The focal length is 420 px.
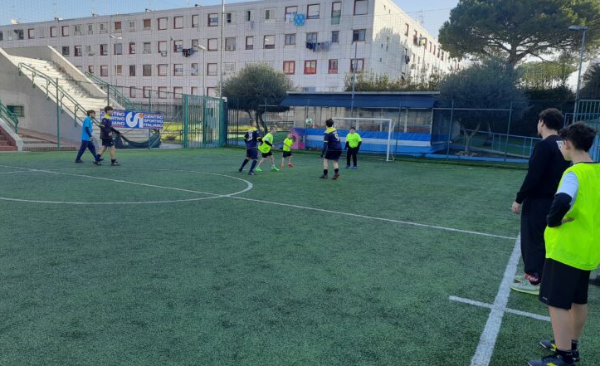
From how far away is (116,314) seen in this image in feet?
12.3

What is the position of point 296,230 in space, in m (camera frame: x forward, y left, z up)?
(6.94, 0.06, -0.78)

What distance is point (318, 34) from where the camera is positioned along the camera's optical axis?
162 feet

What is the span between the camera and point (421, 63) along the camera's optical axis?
2431 inches

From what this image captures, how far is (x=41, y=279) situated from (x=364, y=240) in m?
4.29

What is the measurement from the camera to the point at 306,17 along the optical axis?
49.7m

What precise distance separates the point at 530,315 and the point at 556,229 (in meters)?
1.40

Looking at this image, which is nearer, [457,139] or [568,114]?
[568,114]

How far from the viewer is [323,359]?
10.3 ft

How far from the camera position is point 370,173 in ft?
52.3

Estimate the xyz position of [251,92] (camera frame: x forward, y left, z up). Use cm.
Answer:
(3693, 432, 797)

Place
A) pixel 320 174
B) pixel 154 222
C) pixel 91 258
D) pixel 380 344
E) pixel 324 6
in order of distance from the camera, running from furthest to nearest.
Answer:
pixel 324 6, pixel 320 174, pixel 154 222, pixel 91 258, pixel 380 344

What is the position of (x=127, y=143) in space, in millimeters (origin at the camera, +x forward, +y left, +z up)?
(23806, 9843, 2269)

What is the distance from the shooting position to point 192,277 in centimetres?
468

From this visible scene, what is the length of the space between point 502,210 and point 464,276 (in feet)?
16.9

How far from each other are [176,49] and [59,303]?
2305 inches

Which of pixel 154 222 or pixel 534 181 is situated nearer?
pixel 534 181

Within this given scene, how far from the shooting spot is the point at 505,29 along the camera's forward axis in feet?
128

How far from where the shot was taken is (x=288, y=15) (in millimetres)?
50352

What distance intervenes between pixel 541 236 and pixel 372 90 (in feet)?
111

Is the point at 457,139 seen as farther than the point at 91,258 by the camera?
Yes

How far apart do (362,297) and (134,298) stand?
2278mm

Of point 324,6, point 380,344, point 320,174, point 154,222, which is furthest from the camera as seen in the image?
point 324,6
